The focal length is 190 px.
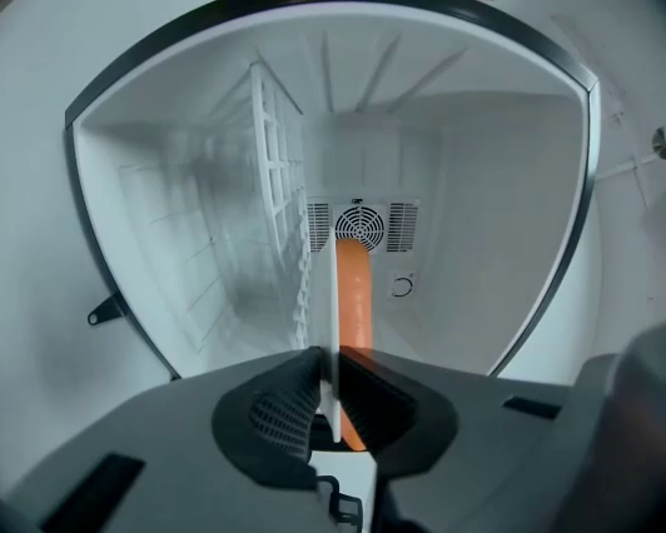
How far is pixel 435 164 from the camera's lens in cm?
25.3

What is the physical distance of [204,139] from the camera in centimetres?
21.6

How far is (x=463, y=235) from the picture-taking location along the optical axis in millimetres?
230

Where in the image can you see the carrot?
(356, 288)

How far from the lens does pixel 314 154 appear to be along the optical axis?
0.822ft

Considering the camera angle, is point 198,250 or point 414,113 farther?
point 198,250

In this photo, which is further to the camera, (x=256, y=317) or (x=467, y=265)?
(x=256, y=317)

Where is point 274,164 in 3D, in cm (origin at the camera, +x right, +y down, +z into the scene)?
(-4.7, -8.2, 13.6)

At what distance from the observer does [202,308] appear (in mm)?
251

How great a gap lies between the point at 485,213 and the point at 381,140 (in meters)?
0.172

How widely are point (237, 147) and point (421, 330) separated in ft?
1.428

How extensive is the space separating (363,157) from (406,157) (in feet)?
0.216

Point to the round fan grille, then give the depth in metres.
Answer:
(361, 224), 0.303 metres

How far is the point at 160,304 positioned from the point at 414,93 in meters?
0.360

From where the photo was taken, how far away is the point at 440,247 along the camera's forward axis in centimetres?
29.3

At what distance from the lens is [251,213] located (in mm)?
285

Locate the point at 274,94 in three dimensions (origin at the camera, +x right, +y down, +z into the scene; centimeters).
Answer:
(-4.6, -14.0, 11.5)

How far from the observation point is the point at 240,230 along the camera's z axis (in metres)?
0.299

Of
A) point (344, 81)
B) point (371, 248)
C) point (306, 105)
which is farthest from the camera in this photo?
point (371, 248)

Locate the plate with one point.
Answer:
[329,307]
